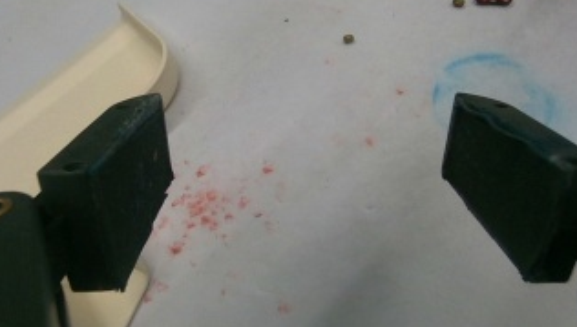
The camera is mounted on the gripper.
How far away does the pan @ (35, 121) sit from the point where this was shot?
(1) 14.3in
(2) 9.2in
(2)
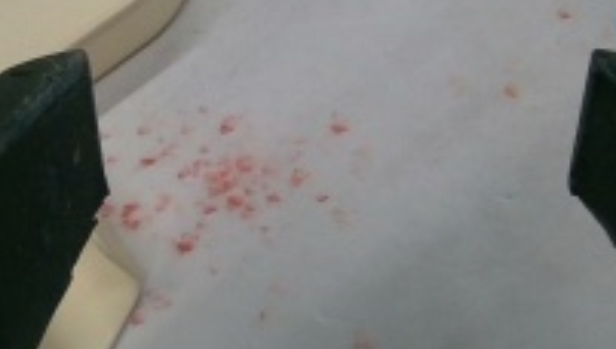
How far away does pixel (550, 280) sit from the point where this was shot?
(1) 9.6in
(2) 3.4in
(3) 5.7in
(3)
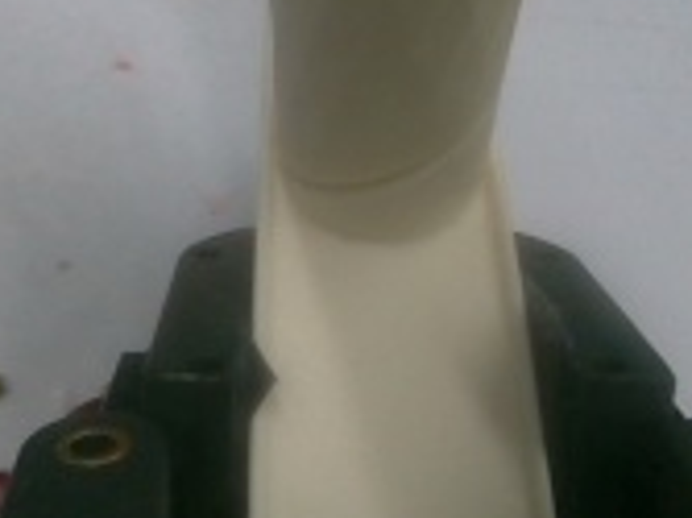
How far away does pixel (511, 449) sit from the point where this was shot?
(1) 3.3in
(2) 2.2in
(1)
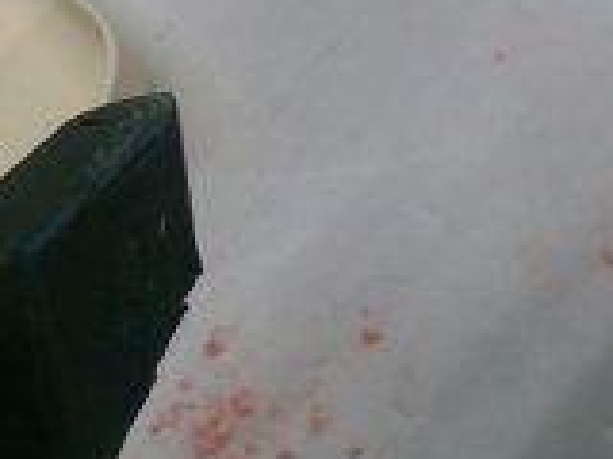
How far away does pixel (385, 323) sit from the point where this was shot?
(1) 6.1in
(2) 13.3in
(1)
